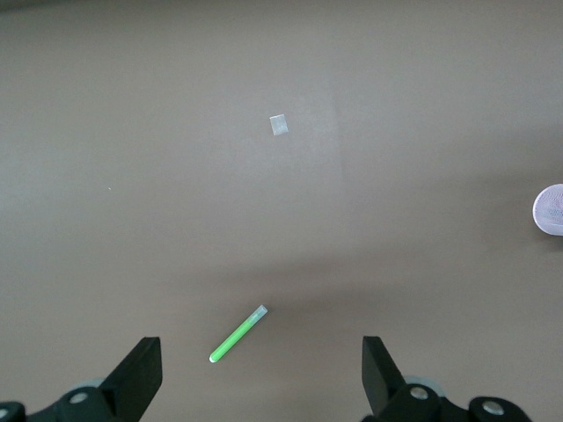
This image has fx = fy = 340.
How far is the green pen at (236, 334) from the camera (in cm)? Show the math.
True size ≈ 13.4 cm
Edges: (210, 361), (265, 307)
Size in pixels = √((265 − 210)² + (361 − 307)²) = 77 px
Depth = focal length × true size ÷ size in pixels = 340 × 13.4 ÷ 77 = 59.2 cm
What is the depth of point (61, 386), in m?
0.606
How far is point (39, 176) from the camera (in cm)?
57.3
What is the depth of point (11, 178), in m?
0.576
